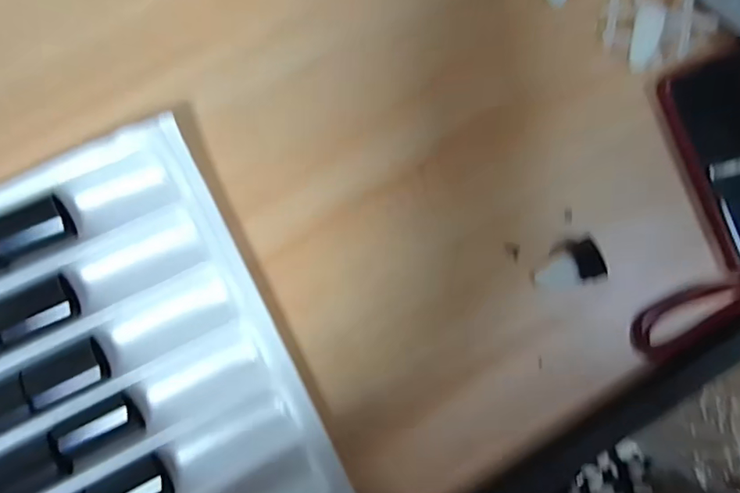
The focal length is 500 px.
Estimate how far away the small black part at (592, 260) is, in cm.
37.5
